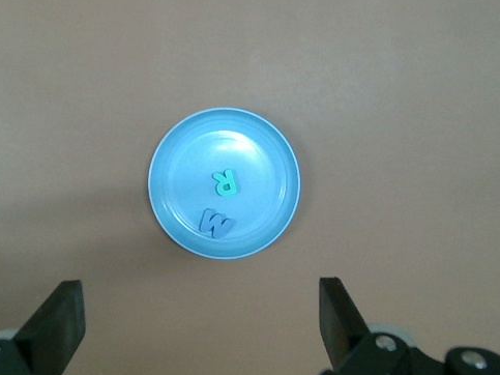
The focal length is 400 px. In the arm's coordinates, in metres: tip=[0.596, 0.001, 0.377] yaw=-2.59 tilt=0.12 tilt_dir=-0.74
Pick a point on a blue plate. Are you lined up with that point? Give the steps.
Blue plate: at (223, 173)
Where the gripper would land: (227, 182)
Error right in the image ≈ -0.007 m
Error up in the image ≈ 0.012 m
Image right, in the arm's axes = (cos(yaw), sin(yaw)) = (cos(-2.59), sin(-2.59)) = (-0.852, -0.524)
Image up, in the arm's axes = (-sin(yaw), cos(yaw)) = (0.524, -0.852)
Move = error right × image right + error up × image up = -0.007 × (-0.852, -0.524) + 0.012 × (0.524, -0.852) = (0.012, -0.007) m
Target = tip + move = (0.596, 0.001) + (0.012, -0.007) = (0.608, -0.006) m
Length of the move = √(0.012² + (-0.007)²) = 0.014 m
Lined up (within 0.02 m)? 0.014 < 0.02, so yes
